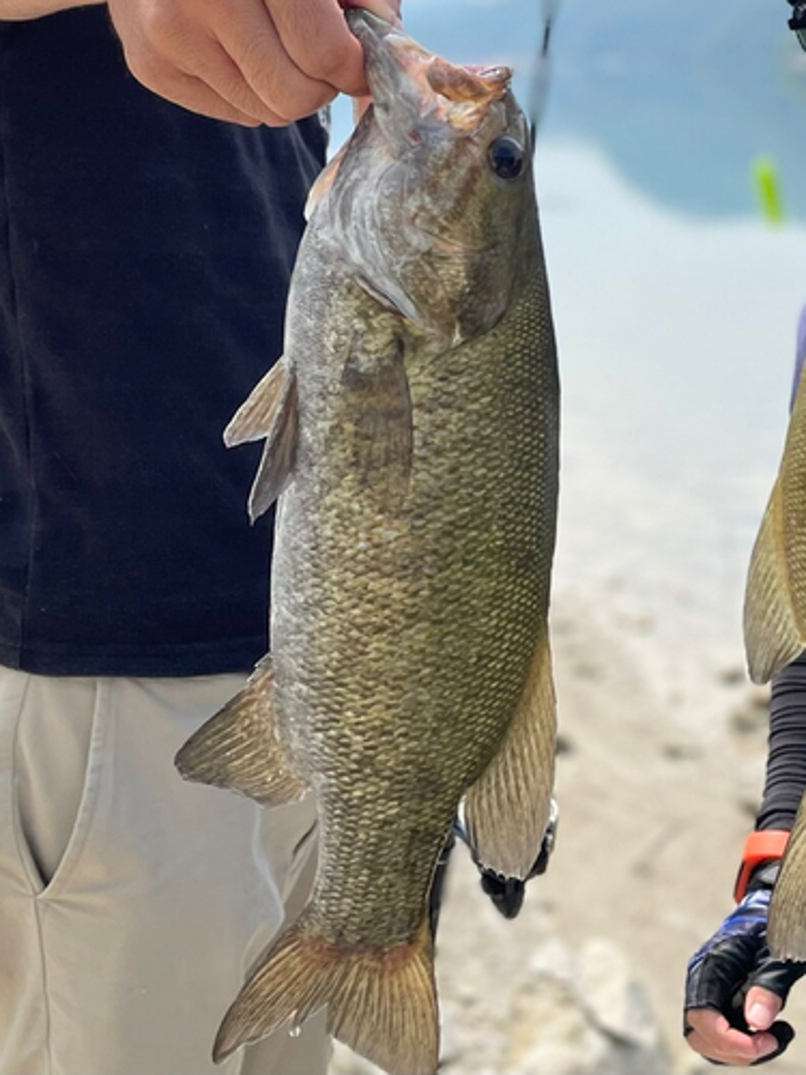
- Please tell me the depth of the pants pocket as seen from the camera. (Unit: cm) Use a full sentence.
- The z-distance from the camera to the pants pocket is 88.2 centimetres.
- Can you tell if pixel x=340, y=572 is more than 150 centimetres away from the camera? Answer yes or no.
- no
- Looking at this photo, what's the depth of pixel x=170, y=723? (Unit: cm) Use a full sentence.
- In this image, the depth of pixel x=170, y=723 is roughly 89.8 centimetres.
